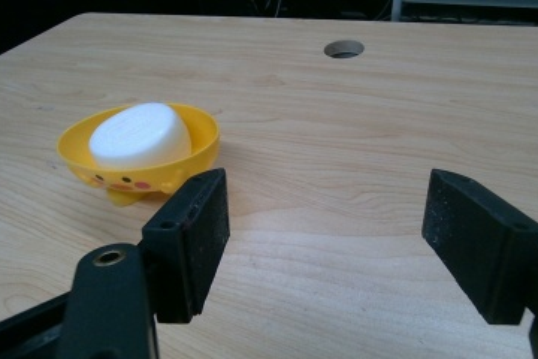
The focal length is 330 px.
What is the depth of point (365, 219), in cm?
22.8
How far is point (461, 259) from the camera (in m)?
0.084
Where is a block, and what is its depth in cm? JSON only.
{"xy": [139, 135], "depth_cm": 22.0}
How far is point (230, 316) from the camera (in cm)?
19.3
